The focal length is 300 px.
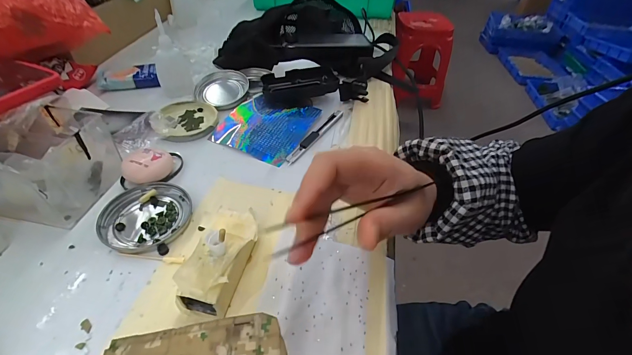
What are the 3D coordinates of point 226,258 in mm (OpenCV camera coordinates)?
(-68, 62, 232)

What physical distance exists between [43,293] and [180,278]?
0.127 m

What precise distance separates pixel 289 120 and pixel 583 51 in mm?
2724

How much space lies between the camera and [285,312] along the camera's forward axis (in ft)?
0.774

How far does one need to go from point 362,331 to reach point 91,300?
21.1cm

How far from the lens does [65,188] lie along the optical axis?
0.875 feet

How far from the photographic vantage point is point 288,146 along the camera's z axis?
37.9 cm

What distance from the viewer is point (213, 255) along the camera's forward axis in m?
0.230

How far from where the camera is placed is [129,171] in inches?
12.27

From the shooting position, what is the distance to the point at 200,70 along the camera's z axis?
0.491 metres

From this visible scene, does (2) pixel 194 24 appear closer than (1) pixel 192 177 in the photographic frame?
No

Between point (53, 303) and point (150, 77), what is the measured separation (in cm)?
33.9

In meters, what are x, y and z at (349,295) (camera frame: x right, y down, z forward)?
(0.028, 0.097, 0.250)

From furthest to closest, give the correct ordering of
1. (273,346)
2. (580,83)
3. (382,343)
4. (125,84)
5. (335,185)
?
(580,83) > (125,84) > (382,343) > (335,185) > (273,346)

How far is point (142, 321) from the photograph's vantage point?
22.7 centimetres

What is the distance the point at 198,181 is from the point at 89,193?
102 mm

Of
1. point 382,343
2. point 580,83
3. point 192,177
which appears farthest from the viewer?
point 580,83

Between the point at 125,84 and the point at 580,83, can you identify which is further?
the point at 580,83

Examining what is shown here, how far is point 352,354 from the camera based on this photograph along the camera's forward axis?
0.218m

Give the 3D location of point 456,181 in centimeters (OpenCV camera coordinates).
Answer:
(11.6, 0.3, 25.0)

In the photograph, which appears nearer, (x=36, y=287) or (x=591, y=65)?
(x=36, y=287)

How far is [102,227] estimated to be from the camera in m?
0.282

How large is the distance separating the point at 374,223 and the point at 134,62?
1.904ft
